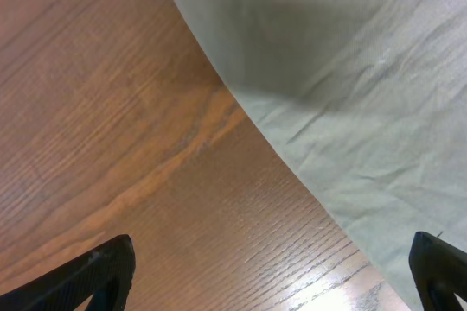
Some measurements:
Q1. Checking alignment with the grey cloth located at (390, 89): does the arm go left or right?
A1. right

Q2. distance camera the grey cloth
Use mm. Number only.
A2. 209

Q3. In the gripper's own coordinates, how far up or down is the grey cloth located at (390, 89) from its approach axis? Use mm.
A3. 29 up

